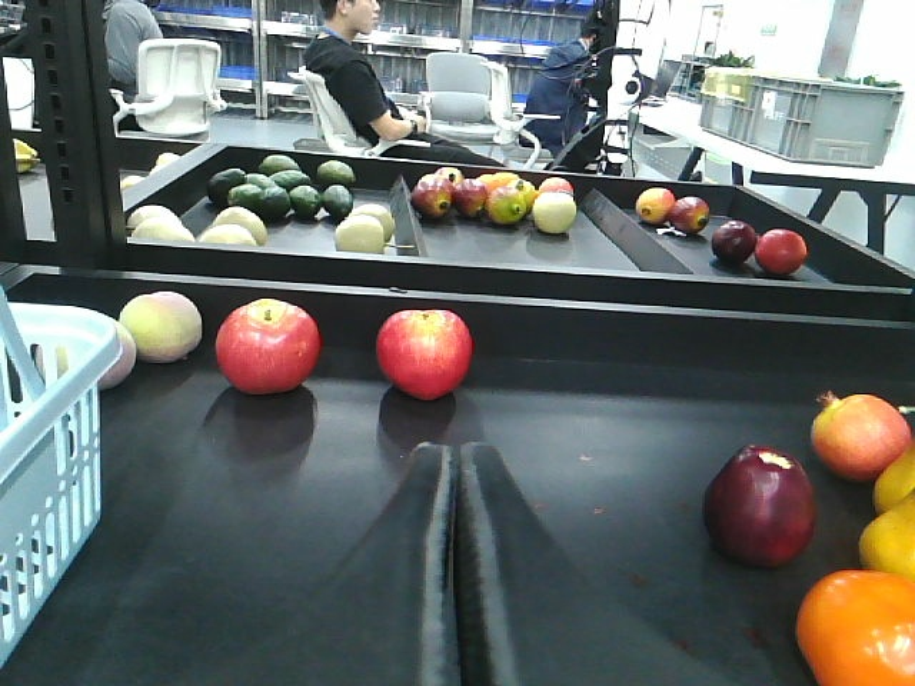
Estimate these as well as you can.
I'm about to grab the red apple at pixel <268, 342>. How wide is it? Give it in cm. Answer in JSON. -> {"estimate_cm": 10.0}
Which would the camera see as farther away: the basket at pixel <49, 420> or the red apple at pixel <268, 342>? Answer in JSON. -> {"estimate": "red apple"}
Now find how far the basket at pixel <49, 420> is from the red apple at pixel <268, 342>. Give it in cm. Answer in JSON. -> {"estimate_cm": 29.9}
